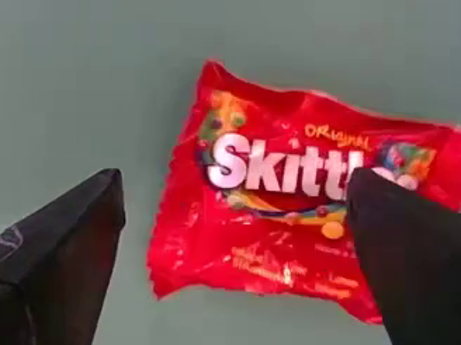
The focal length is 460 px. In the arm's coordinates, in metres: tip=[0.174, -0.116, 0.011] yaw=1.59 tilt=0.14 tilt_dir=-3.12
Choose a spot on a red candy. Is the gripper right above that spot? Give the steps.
Red candy: at (250, 232)
Going straight down, the gripper lands at: (238, 168)
Offset right in the image ≈ 0.004 m
Offset up in the image ≈ -0.019 m
Image right, in the arm's axes = (cos(yaw), sin(yaw)) = (cos(1.59), sin(1.59)) = (-0.019, 1.000)
Image up, in the arm's axes = (-sin(yaw), cos(yaw)) = (-1.000, -0.019)
Move = offset right × image right + offset up × image up = 0.004 × (-0.019, 1.000) + (-0.019) × (-1.000, -0.019) = (0.019, 0.004) m
Target = tip + move = (0.174, -0.116) + (0.019, 0.004) = (0.193, -0.112) m
Distance to move = √(0.019² + 0.004²) = 0.019 m
Lined up (within 0.02 m)? 0.019 < 0.02, so yes
